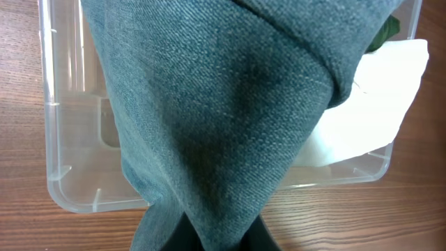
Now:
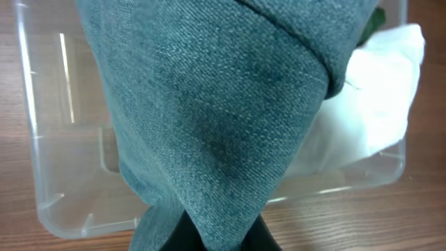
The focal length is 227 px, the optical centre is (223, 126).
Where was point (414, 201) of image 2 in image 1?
[378, 196]
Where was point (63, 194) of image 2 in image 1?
[70, 167]
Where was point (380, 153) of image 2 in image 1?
[368, 153]
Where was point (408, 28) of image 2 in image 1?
[415, 42]
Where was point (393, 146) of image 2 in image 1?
[381, 148]
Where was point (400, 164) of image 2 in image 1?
[385, 164]
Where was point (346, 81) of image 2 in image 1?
[354, 84]
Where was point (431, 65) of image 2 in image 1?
hidden
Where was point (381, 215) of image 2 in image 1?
[350, 206]
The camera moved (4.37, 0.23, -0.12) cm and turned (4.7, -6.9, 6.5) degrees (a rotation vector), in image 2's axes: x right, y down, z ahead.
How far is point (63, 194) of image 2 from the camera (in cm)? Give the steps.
Match in image 1: (70, 167)
Lens distortion: small
Without the rotation = (70, 167) rotated by (-4.7, 6.9, -6.5) degrees = (110, 198)
Parallax in x = 110 - 63 = 47 px
Pixels from centre = 110 - 223 = -113 px
Depth = (focal length * move right - pixels from centre * move ahead) / parallax = (227 * 4.37 - (-113) * (-0.12)) / 47 = (991.99 - 13.56) / 47 = 978.43 / 47 = 20.8 cm
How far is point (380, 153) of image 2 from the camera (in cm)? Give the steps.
Match in image 1: (368, 153)
Lens distortion: small
Without the rotation = (368, 153) rotated by (-4.7, 6.9, -6.5) degrees = (415, 155)
Parallax in x = 415 - 380 = 35 px
Pixels from centre = 415 - 223 = 192 px
Depth = (focal length * move right - pixels from centre * move ahead) / parallax = (227 * 4.37 - 192 * (-0.12)) / 35 = (991.99 - (-23.04)) / 35 = 1015.03 / 35 = 29.0 cm
